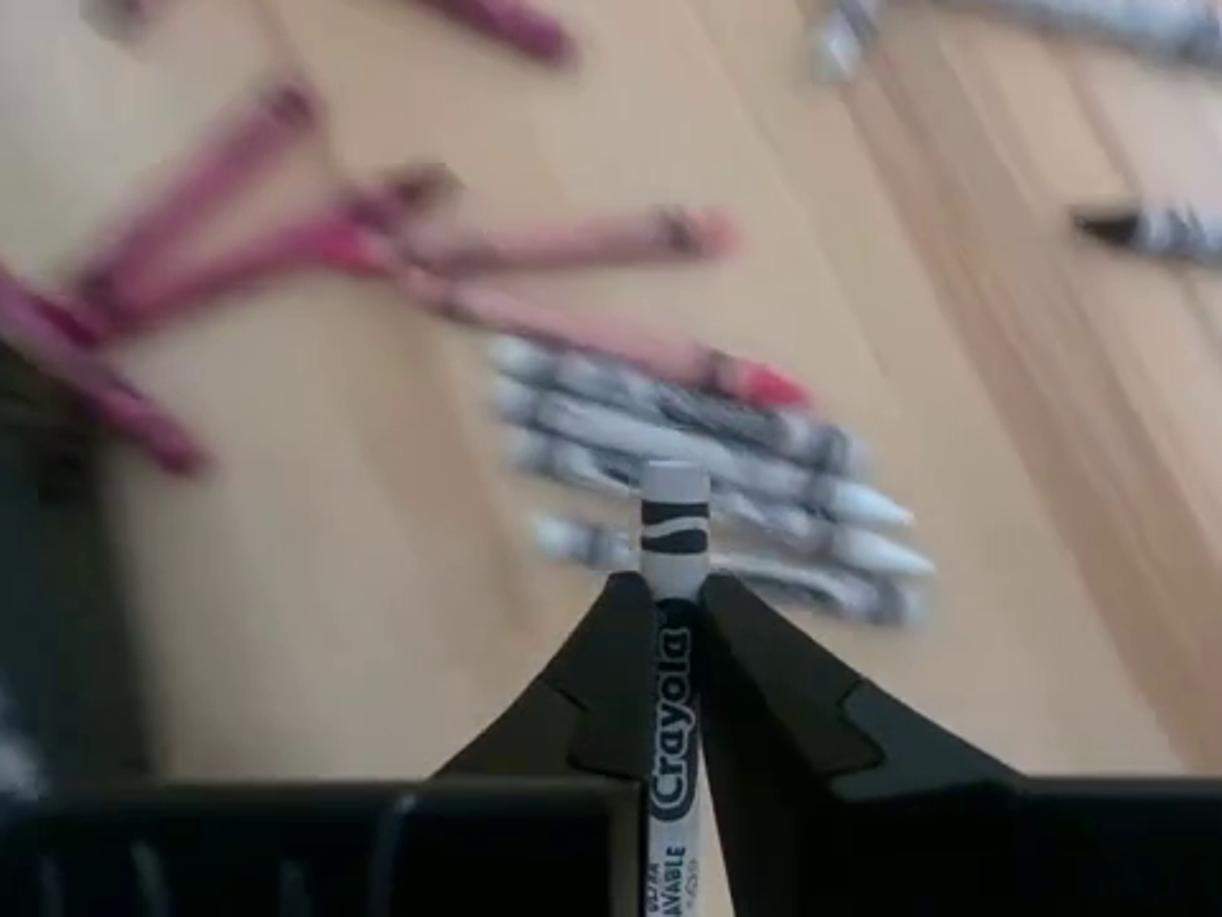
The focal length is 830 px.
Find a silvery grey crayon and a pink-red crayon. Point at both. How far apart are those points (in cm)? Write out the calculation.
Silvery grey crayon: pixel (594, 378), depth: about 17.7 cm
Pink-red crayon: pixel (678, 360), depth: about 17.8 cm
Offset in the image plane: about 1.9 cm
Depth offset = 17.8 - 17.7 = 0.1 cm
Straight-line distance = sqrt(offset in the image plane^2 + depth offset^2) = sqrt(1.9^2 + 0.1^2) = 1.9 cm
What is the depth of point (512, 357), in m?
0.179
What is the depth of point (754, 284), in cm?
18.5
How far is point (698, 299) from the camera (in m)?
0.185
